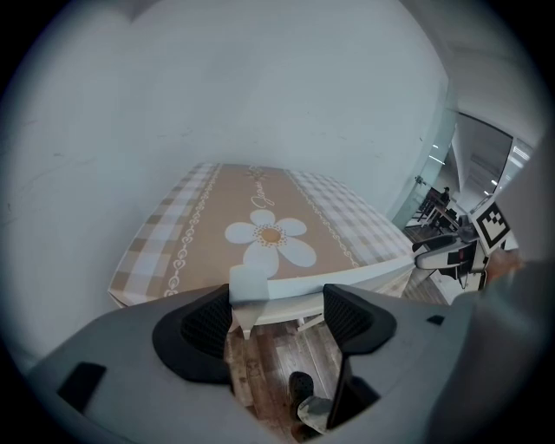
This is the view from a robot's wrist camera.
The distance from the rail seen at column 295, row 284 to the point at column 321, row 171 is 843 millimeters.
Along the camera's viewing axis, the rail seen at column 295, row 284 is 92 millimeters out.
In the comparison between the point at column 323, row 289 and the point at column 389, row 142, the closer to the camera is the point at column 323, row 289.
